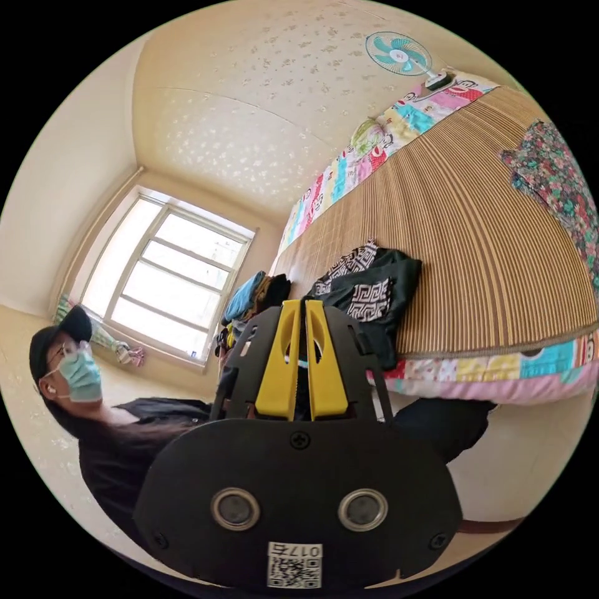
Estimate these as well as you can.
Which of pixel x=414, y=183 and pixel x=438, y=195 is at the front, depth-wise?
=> pixel x=438, y=195
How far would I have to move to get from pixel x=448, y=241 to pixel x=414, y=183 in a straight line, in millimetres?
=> 313
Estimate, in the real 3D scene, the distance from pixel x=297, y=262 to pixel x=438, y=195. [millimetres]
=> 959
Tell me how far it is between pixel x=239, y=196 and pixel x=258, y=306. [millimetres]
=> 1910
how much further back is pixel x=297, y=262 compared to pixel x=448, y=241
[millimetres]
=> 901
